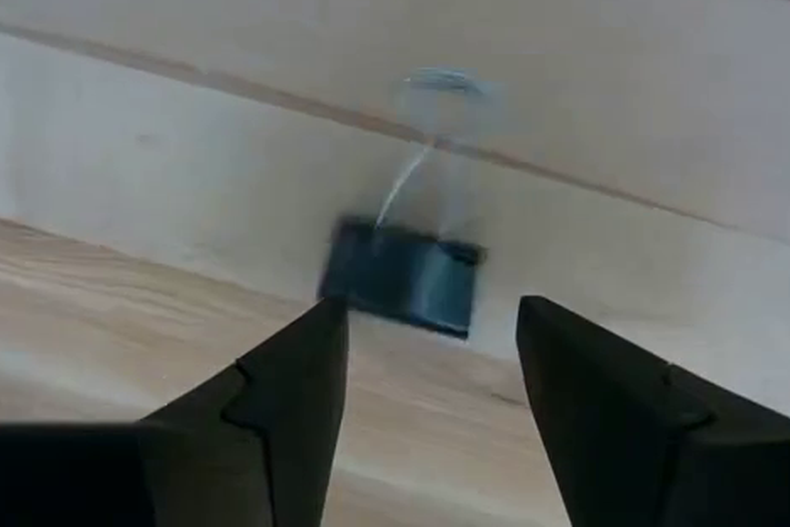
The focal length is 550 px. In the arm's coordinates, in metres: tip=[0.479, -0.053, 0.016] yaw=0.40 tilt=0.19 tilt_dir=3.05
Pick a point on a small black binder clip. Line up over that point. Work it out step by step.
Small black binder clip: at (400, 277)
Where the gripper would land: (441, 305)
Error right in the image ≈ -0.009 m
Error up in the image ≈ 0.006 m
Image right, in the arm's axes = (cos(yaw), sin(yaw)) = (cos(0.40), sin(0.40)) = (0.921, 0.389)
Image up, in the arm's axes = (-sin(yaw), cos(yaw)) = (-0.389, 0.921)
Move = error right × image right + error up × image up = -0.009 × (0.921, 0.389) + 0.006 × (-0.389, 0.921) = (-0.011, 0.002) m
New position = tip + move = (0.479, -0.053) + (-0.011, 0.002) = (0.468, -0.051) m
Distance to move = √((-0.011)² + 0.002²) = 0.011 m
Lined up before moving (within 0.02 m)? 0.011 < 0.02, so yes
